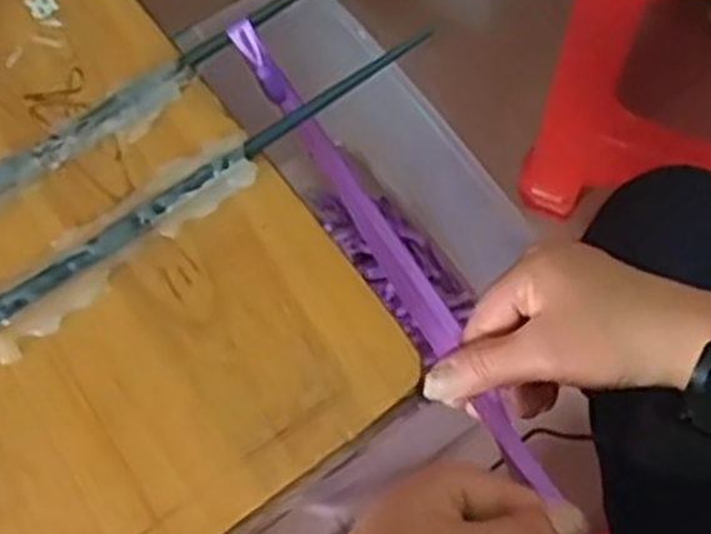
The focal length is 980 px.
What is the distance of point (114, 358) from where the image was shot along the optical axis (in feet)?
1.183

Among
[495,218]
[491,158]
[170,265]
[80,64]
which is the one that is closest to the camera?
[170,265]

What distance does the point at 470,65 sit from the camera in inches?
50.83

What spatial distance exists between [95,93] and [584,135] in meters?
0.661

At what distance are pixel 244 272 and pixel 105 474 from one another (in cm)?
8.5

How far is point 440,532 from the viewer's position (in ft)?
1.307

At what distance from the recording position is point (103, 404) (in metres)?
0.354

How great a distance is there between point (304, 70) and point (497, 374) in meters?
0.621

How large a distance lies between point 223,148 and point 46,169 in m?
0.067

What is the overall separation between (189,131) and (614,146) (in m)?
0.655

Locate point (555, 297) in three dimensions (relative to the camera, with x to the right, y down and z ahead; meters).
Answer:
(0.090, 0.014, 0.438)

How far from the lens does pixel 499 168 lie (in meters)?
1.311

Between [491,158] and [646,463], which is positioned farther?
[491,158]

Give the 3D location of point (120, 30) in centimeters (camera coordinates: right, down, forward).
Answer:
(-9.5, -9.6, 41.7)

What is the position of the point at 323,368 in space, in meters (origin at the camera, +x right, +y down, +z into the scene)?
(-0.011, 0.036, 0.347)

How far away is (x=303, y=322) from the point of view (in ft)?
1.167

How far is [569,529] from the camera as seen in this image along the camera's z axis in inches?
16.37

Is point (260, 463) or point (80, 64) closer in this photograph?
point (260, 463)

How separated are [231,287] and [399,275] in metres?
0.109

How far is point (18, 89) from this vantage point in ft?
1.356

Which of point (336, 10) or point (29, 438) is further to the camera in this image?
point (336, 10)

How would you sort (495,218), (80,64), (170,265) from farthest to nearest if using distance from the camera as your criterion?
1. (495,218)
2. (80,64)
3. (170,265)

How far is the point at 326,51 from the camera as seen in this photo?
100.5cm
